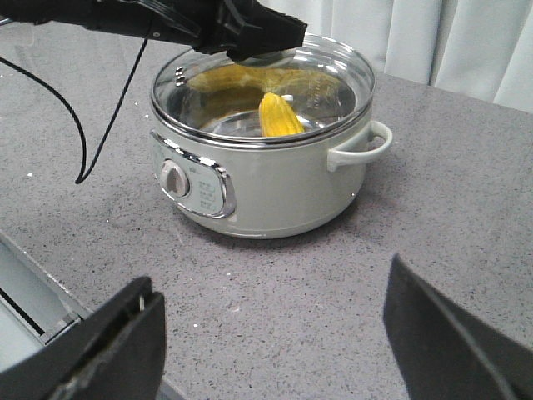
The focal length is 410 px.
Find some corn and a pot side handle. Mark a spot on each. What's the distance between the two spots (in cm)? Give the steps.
Corn: pixel (278, 120), depth ≈ 46.6 cm
Pot side handle: pixel (337, 157), depth ≈ 37.4 cm
Gap in the image plane ≈ 7.1 cm
Depth gap = 46.6 - 37.4 = 9.2 cm
Distance = √(gap in the image plane² + depth gap²) = √(7.1² + 9.2²) = 11.6 cm
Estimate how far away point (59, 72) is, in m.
0.799
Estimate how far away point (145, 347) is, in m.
0.102
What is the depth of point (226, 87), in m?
0.534
